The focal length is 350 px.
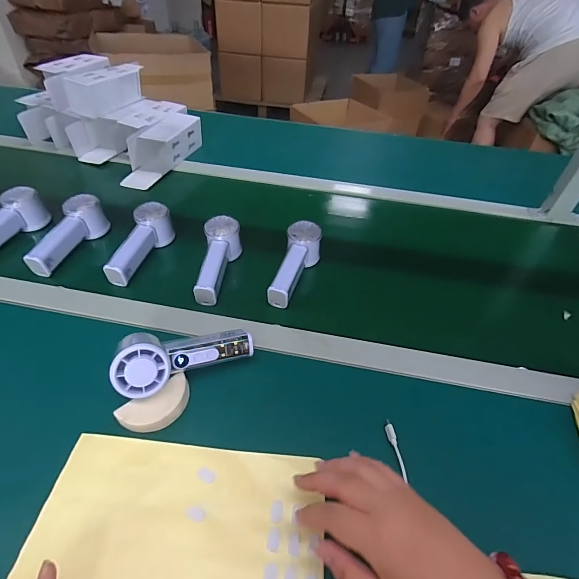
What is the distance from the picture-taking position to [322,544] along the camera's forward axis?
264 millimetres

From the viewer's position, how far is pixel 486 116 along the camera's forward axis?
6.550 ft

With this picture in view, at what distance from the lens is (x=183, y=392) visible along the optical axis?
0.392 meters

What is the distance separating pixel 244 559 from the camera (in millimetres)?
306

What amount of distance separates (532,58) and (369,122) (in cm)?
84.6

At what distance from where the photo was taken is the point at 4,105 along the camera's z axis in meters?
1.119

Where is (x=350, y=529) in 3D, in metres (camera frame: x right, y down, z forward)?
(0.043, 0.170, 0.253)

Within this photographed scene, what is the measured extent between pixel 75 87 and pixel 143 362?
2.401 feet

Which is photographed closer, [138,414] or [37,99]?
[138,414]

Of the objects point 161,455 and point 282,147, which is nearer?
point 161,455

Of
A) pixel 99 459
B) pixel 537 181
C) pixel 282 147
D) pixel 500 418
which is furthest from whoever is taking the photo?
pixel 282 147

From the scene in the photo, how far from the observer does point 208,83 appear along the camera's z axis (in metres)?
1.766

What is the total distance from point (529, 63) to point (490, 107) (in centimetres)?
26.3

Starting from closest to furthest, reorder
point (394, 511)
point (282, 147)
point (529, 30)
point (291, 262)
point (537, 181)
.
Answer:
1. point (394, 511)
2. point (291, 262)
3. point (537, 181)
4. point (282, 147)
5. point (529, 30)

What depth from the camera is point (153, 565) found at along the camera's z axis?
0.969ft

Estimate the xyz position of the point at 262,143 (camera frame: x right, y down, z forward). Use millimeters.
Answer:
(-73, -401, 947)

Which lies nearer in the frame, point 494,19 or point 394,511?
point 394,511

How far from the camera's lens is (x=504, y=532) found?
15.98 inches

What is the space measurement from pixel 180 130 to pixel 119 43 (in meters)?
1.552

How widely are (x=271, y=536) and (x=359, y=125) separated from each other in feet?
6.734

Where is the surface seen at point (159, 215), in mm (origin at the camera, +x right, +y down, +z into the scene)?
(-217, -124, 578)

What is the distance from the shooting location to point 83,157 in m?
0.809

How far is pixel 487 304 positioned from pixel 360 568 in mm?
694
